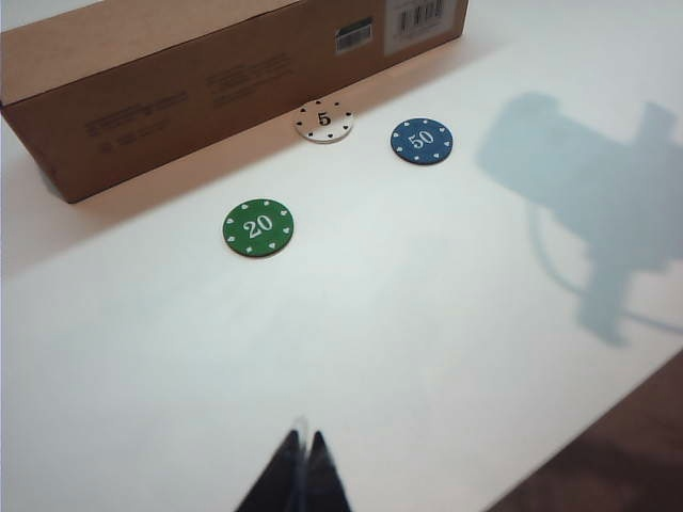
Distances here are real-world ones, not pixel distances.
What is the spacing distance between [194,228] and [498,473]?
0.189 meters

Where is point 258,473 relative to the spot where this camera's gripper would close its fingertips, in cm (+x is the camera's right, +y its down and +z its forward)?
(-2.8, 5.0, 10.2)

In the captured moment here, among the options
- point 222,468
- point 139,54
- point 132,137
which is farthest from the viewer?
point 132,137

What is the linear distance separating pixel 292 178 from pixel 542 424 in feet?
0.595

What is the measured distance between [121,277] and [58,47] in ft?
0.392

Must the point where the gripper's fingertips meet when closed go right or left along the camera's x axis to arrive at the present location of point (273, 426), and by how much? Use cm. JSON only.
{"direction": "left", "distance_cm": 2.3}

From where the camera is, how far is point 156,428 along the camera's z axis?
20.7cm

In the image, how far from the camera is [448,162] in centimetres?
29.1

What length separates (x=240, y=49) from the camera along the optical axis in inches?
10.47

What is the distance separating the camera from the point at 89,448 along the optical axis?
0.202 m

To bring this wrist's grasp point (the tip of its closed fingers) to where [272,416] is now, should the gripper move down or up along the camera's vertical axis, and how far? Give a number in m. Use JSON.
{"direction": "down", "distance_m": 0.031}

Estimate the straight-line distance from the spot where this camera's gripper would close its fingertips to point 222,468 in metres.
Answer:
0.122

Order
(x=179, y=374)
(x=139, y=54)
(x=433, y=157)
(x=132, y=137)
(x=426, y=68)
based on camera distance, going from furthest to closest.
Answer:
(x=426, y=68)
(x=433, y=157)
(x=132, y=137)
(x=139, y=54)
(x=179, y=374)

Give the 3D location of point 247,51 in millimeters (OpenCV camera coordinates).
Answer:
(-57, -114, 269)

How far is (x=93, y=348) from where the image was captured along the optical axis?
0.226m

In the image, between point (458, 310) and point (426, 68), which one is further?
point (426, 68)

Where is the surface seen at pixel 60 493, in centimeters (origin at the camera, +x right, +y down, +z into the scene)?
(-11.6, 9.4, 19.3)

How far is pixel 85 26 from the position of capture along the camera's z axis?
0.829 ft

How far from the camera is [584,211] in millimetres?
270

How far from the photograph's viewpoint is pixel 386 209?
0.889 feet

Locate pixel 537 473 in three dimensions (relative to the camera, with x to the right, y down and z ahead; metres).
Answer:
(0.076, 0.087, 0.197)

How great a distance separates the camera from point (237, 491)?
0.635 feet

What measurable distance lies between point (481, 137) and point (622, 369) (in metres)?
0.156

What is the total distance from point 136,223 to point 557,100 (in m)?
0.273

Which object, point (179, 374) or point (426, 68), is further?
point (426, 68)

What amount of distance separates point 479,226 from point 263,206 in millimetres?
120
